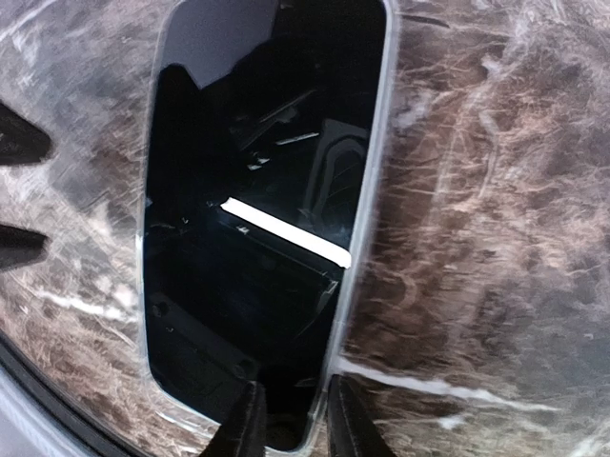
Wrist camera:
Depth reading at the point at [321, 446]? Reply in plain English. The point at [321, 446] appears at a camera distance of 11.1 cm.
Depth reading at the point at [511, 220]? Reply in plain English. The point at [511, 220] appears at a camera distance of 8.5 cm.
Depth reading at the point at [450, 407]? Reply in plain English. The point at [450, 407] appears at a camera distance of 9.7 cm.
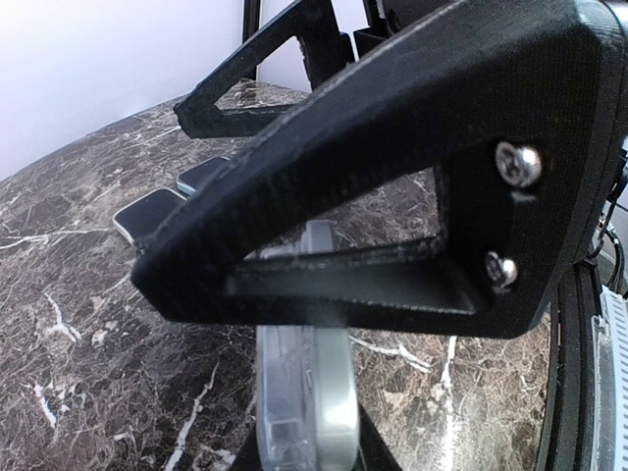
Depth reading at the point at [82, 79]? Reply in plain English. The point at [82, 79] appears at a camera distance of 44.9 cm.
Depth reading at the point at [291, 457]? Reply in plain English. The point at [291, 457] appears at a camera distance of 6.1 cm.
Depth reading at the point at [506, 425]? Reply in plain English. The point at [506, 425] appears at a camera distance of 19.1 cm.
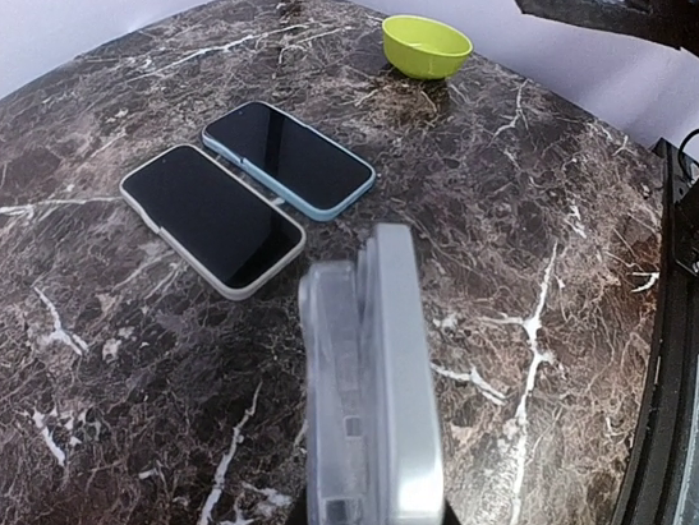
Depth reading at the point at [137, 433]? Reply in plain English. The point at [137, 433] appears at a camera distance of 21.8 cm.
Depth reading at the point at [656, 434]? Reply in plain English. The point at [656, 434] appears at a camera distance of 25.9 cm.
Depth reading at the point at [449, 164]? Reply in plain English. The point at [449, 164] appears at a camera distance of 40.4 cm.
